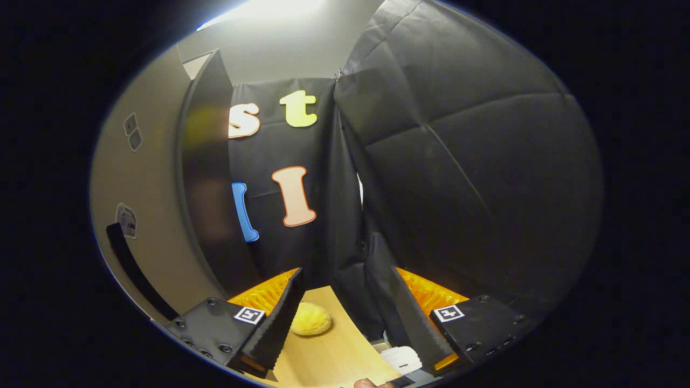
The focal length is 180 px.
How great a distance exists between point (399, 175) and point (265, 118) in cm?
16.9

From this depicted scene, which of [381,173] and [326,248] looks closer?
[381,173]

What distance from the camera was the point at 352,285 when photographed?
21.1cm

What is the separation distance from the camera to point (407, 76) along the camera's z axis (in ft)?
0.24

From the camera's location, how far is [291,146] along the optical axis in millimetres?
186

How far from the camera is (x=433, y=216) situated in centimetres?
9.7

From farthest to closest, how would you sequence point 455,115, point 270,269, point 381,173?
1. point 270,269
2. point 381,173
3. point 455,115

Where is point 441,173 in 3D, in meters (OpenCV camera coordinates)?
(0.050, -0.015, 0.081)

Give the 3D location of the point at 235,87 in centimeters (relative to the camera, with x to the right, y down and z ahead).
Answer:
(-15.2, -17.3, 15.0)

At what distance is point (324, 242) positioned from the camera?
0.21 m

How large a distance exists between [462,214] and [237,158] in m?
0.21

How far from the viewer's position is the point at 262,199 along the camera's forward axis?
0.17m

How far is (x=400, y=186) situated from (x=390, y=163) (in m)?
0.02

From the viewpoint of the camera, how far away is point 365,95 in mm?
127

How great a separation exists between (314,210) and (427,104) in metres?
0.17

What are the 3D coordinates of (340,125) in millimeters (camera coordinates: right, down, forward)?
(-8, -110, 212)

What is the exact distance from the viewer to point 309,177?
197mm

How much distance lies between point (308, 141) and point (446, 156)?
16.3 centimetres

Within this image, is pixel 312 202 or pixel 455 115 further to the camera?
pixel 312 202

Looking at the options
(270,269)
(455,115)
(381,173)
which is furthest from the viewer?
(270,269)

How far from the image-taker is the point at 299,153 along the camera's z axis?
0.624 ft

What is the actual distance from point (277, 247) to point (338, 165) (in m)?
0.14

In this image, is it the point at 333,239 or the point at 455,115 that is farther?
the point at 333,239
